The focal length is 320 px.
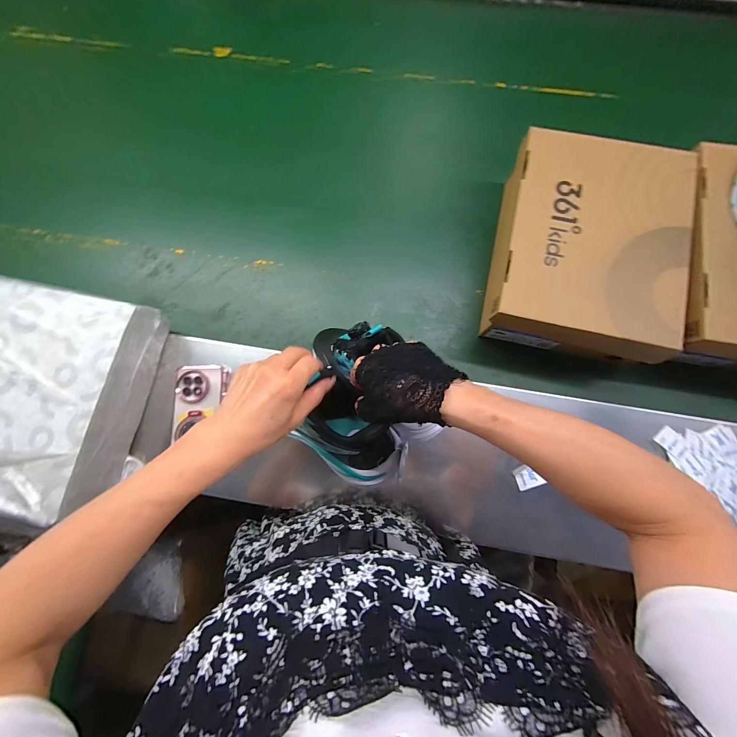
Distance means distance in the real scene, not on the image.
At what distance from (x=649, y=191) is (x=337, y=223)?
0.504 meters

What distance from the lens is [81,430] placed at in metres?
0.425

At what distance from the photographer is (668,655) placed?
0.170m

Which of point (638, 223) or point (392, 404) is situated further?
point (638, 223)

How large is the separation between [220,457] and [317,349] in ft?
0.852

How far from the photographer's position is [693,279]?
17.22 inches

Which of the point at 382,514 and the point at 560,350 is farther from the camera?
the point at 560,350

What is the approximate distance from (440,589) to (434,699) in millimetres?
60

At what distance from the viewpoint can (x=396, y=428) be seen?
38.9 centimetres

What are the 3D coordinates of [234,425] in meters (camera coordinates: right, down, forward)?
(-0.113, 0.048, 0.271)

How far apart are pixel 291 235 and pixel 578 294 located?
0.494 m

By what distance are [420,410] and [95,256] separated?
2.201 ft

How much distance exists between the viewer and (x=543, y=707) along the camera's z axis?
0.163 m

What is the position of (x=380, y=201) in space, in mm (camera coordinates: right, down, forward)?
(25, -350, 676)

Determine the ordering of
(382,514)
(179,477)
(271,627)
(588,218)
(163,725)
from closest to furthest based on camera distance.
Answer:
(163,725) < (271,627) < (179,477) < (382,514) < (588,218)

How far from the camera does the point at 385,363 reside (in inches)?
11.57

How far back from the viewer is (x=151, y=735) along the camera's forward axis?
5.92 inches

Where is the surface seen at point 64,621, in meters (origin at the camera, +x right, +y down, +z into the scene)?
(-0.210, 0.175, 0.222)

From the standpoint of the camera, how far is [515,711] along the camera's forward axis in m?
0.163

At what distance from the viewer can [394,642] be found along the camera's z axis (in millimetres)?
189

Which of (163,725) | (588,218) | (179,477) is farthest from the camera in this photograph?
(588,218)

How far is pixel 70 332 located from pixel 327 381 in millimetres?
403

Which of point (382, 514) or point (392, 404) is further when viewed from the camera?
point (382, 514)
